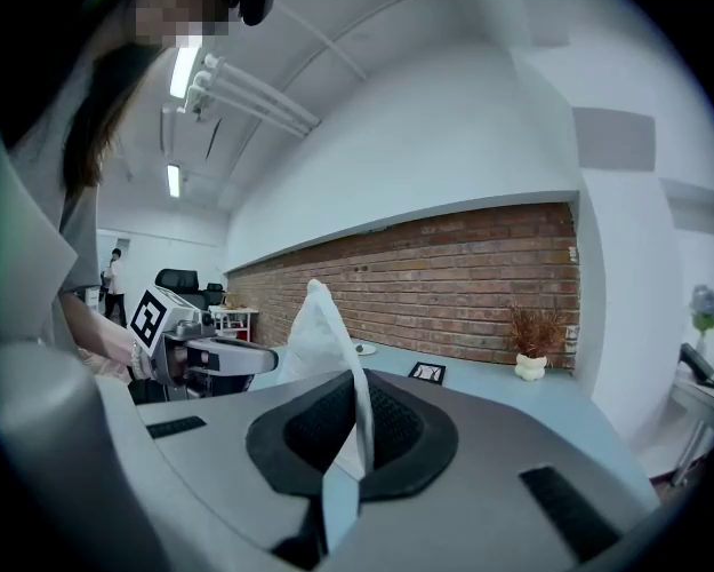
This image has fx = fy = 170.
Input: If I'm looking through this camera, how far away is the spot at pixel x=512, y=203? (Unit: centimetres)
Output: The spot at pixel x=512, y=203 appears at a camera distance of 51.6 cm.
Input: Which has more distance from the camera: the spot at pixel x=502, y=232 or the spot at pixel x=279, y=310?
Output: Comparing how far the spot at pixel x=279, y=310 and the spot at pixel x=502, y=232 are from the camera, the farther is the spot at pixel x=279, y=310.
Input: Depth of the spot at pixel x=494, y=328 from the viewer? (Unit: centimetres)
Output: In this image, the depth of the spot at pixel x=494, y=328 is roughly 59.8 cm.
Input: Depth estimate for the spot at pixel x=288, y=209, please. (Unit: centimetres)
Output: Seen from the camera, the spot at pixel x=288, y=209 lies at a depth of 153.8 cm.
